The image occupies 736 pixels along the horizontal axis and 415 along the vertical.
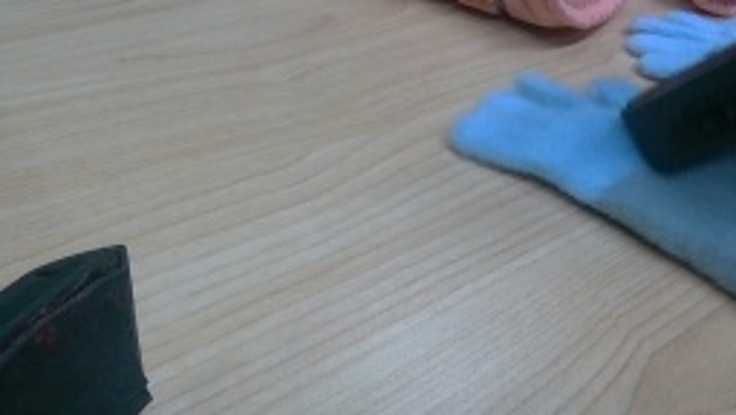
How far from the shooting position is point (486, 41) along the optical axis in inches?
11.48

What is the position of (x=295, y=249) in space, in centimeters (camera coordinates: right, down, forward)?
(-2.0, 1.2, 17.9)

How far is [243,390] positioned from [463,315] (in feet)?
0.193

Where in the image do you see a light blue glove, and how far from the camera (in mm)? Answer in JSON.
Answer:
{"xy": [697, 194], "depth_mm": 188}

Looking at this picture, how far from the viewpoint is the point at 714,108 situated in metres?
0.179

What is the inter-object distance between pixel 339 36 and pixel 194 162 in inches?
4.36

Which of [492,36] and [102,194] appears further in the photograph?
[492,36]

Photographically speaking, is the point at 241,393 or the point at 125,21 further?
the point at 125,21

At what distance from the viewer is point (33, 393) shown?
6.5cm

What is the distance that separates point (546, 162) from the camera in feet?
0.672

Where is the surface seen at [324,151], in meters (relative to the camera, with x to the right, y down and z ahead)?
(-0.015, -0.019, 0.218)

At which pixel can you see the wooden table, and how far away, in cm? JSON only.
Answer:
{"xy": [209, 122], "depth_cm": 22.8}

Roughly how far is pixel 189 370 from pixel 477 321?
0.073 metres

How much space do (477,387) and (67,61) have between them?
21.1 centimetres

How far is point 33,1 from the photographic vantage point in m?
0.303

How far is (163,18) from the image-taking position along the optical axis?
0.964 feet

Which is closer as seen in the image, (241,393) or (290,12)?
(241,393)

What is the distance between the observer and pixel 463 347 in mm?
154

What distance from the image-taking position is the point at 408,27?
30.0cm
